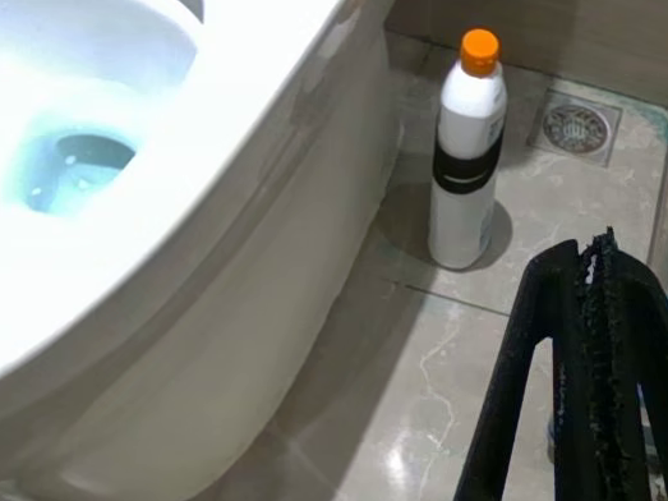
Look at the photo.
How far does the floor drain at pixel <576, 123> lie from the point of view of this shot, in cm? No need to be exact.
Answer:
I'd say 98 cm.
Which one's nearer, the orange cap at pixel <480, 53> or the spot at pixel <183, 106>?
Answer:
That's the spot at pixel <183, 106>.
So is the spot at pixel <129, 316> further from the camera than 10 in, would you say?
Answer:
Yes
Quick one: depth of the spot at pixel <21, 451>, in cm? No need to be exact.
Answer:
The depth is 46 cm.
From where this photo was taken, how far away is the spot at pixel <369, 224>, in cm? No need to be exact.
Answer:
90 cm, roughly.
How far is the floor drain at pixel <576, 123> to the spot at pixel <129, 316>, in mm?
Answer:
Best guess: 699 mm.
